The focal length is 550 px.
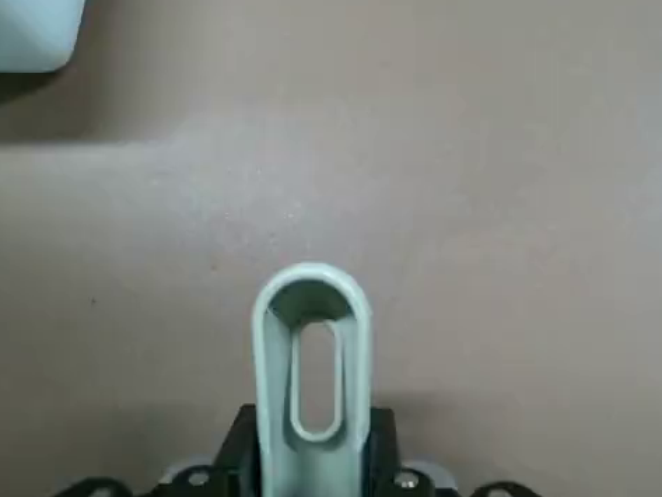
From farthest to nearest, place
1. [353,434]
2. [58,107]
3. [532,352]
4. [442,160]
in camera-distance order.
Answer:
[58,107], [442,160], [532,352], [353,434]

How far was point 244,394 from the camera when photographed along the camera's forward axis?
0.775 feet

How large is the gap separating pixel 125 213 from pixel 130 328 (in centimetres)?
5.5

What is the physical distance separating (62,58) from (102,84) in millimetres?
22

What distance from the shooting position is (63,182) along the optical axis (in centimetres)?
26.9

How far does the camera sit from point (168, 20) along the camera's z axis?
28.7cm

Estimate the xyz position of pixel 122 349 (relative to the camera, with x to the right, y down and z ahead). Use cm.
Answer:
(-9.4, 4.6, 24.6)

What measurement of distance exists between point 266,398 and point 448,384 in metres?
0.116

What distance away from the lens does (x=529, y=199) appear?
246mm

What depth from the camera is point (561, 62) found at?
262 mm

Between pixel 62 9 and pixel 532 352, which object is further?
pixel 62 9

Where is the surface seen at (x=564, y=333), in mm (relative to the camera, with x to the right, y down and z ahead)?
(101, 37, 230)

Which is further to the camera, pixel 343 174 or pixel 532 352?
pixel 343 174

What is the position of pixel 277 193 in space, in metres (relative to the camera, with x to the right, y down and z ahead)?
(-0.025, -0.026, 0.258)

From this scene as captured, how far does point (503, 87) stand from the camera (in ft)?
0.857

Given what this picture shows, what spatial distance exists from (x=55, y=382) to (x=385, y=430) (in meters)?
0.179

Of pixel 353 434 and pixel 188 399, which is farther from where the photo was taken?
pixel 188 399

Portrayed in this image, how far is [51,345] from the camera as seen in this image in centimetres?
24.9

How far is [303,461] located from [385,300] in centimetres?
10.3

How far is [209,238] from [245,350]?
55 millimetres

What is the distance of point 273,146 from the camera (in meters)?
0.264

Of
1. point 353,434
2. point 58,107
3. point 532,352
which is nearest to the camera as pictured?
point 353,434

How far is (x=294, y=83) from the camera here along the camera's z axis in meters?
0.271
